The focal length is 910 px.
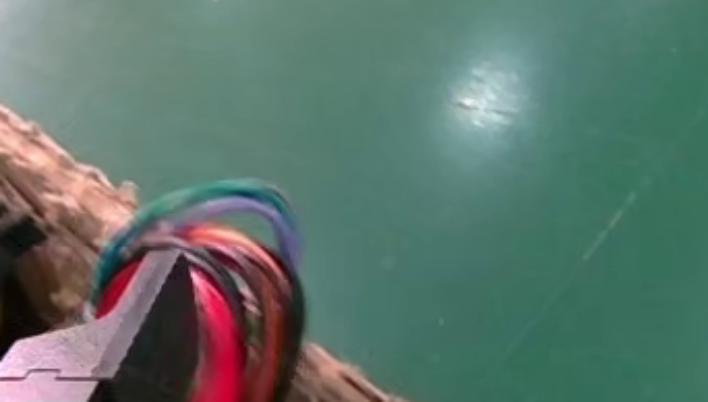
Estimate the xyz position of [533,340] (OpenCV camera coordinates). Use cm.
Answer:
(25.9, 20.1, 128.0)

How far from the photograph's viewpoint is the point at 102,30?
5.401 feet

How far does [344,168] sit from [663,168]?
21.04 inches

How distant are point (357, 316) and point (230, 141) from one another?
382 millimetres

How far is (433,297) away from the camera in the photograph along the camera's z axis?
4.328ft

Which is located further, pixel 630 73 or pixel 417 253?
pixel 630 73

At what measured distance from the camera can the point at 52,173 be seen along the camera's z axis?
0.228m

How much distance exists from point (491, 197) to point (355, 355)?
35.5 cm

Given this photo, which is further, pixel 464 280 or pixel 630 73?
pixel 630 73

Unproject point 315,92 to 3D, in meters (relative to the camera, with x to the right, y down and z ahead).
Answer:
(-0.062, -0.186, 1.567)

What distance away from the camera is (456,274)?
1.343 metres

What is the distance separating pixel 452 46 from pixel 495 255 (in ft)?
1.518

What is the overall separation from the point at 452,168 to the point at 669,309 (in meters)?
0.409

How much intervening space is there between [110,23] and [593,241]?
929 millimetres

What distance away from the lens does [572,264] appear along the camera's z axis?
136.0 centimetres

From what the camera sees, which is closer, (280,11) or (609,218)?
(609,218)

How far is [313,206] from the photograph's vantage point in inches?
55.80

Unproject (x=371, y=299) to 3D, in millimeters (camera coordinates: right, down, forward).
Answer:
(28, 144, 1318)

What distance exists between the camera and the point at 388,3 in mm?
1716

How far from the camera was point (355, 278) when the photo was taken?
1338 millimetres

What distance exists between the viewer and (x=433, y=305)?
131.2 centimetres
